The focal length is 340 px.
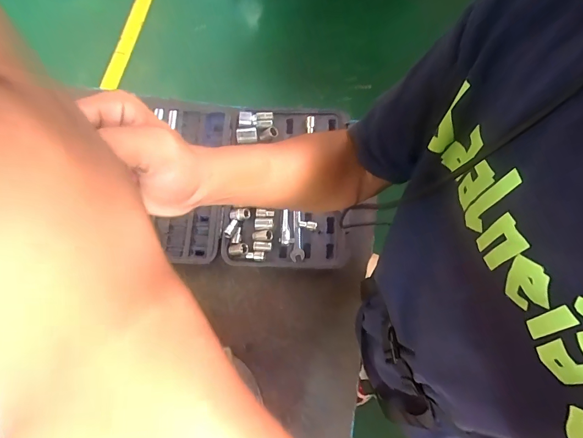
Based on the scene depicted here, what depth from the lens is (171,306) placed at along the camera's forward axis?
92mm

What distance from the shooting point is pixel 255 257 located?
0.713 meters

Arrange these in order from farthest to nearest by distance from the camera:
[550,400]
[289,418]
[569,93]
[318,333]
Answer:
[318,333]
[289,418]
[550,400]
[569,93]

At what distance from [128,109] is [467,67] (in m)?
0.244

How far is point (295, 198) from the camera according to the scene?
1.104 ft

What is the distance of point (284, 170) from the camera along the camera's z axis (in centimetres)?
31.5

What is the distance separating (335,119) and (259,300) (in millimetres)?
454

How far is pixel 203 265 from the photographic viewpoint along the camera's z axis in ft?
2.411

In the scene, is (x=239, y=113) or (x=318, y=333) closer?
(x=318, y=333)

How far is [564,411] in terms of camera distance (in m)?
0.220

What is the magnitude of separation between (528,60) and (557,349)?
18.5cm

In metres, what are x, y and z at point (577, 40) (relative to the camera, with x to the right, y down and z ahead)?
(0.167, -0.104, 0.197)

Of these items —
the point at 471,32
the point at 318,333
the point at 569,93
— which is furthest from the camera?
the point at 318,333

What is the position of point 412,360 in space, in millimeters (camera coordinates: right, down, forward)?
(148, 172, 411)

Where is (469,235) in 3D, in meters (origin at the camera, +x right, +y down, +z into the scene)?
(0.145, 0.013, 0.273)

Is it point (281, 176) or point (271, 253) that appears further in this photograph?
point (271, 253)

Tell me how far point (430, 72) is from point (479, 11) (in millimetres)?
57

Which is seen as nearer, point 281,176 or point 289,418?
point 281,176

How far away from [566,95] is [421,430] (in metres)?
0.456

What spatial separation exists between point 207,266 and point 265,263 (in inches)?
5.17

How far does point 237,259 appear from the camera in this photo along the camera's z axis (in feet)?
2.386

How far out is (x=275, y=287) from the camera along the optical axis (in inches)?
29.55

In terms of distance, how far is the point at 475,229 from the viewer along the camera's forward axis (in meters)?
0.266
